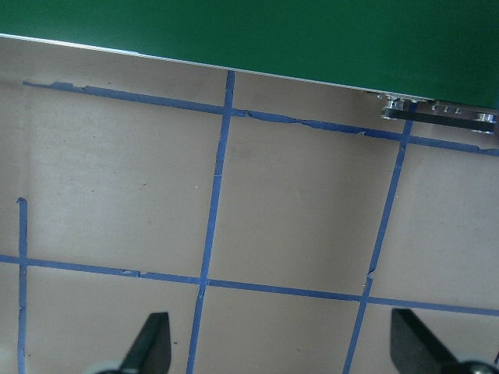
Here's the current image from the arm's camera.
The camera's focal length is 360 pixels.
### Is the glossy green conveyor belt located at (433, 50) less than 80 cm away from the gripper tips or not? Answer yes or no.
Yes.

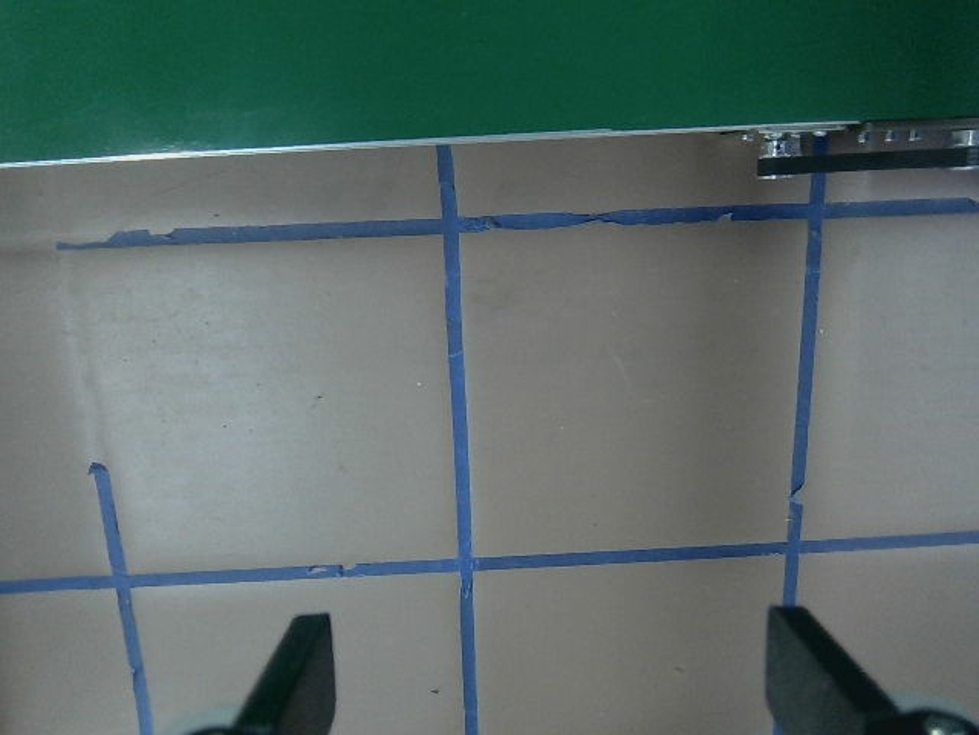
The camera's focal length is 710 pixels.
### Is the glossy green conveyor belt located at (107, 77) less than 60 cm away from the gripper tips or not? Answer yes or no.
Yes.

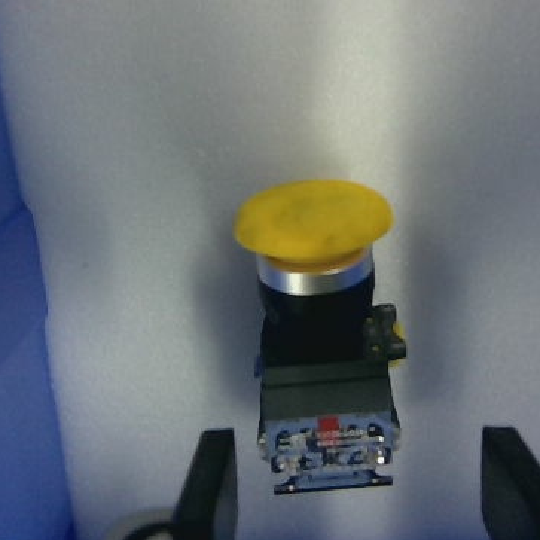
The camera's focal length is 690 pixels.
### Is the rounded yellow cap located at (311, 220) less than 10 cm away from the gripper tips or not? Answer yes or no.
Yes.

